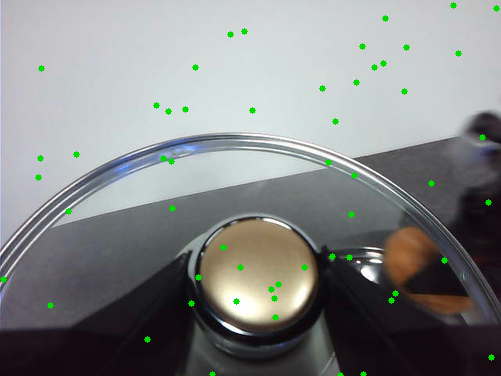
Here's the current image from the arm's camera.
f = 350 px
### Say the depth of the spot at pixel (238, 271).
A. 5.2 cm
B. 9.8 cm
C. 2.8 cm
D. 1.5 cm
B

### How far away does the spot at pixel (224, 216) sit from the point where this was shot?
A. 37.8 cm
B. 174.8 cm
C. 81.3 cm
C

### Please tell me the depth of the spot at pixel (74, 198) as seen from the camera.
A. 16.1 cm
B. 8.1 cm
A

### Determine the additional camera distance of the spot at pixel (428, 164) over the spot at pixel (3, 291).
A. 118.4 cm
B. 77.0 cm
B

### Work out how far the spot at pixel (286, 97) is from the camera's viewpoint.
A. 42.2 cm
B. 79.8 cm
B

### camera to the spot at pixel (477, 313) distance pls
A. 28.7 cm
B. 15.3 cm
B

